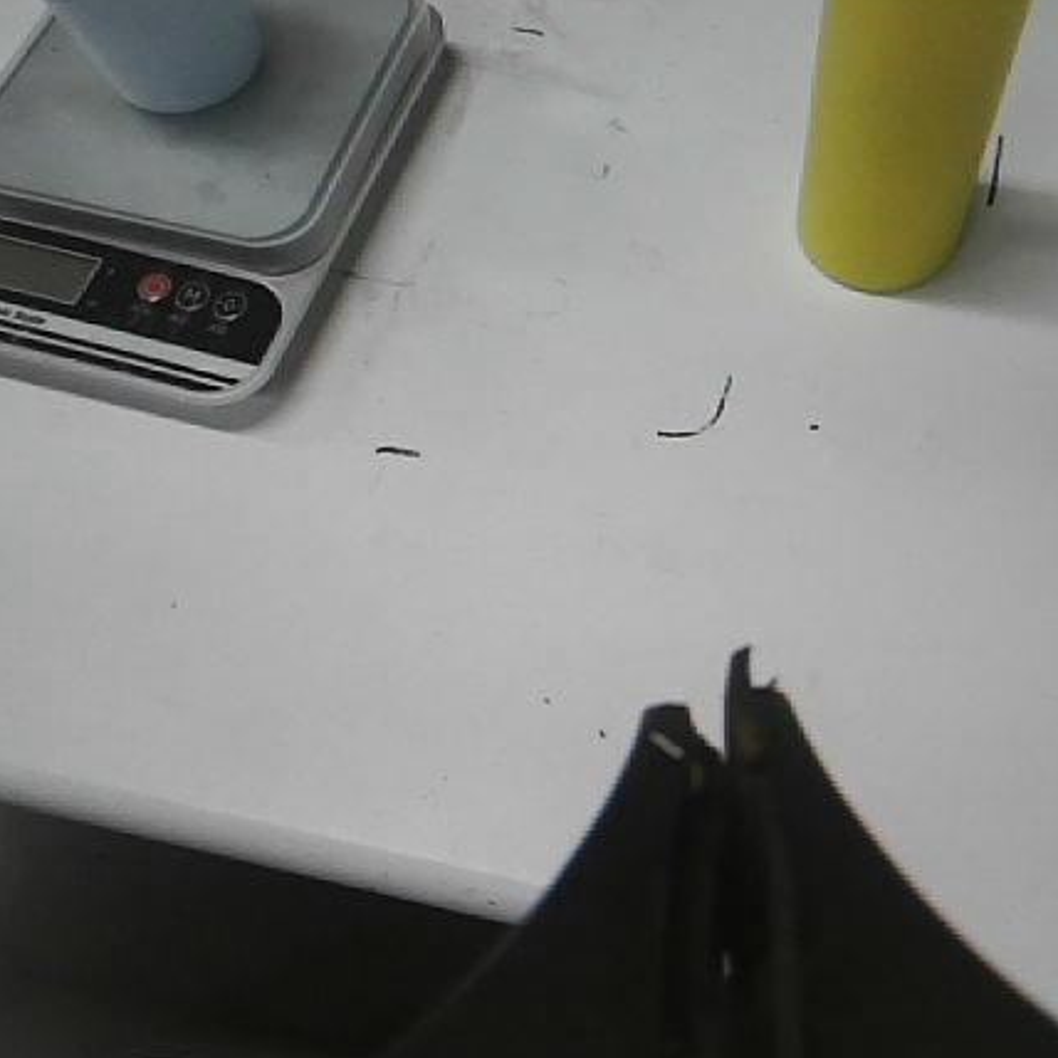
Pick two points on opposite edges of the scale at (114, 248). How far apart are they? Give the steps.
Real size ≈ 15.0 cm
Edges: (6, 68), (341, 254)
Size in the image = sqrt((341 - 6)^2 + (254 - 68)^2) = 383 px
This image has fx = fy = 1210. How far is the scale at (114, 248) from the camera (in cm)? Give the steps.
Depth = focal length * real size / size in the image = 1210 * 15.0 / 383 = 47.4 cm
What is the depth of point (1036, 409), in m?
0.443
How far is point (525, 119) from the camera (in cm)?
50.6
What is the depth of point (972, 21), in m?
0.354
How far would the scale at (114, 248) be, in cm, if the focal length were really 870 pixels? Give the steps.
Depth = focal length * real size / size in the image = 870 * 15.0 / 383 = 34.1 cm
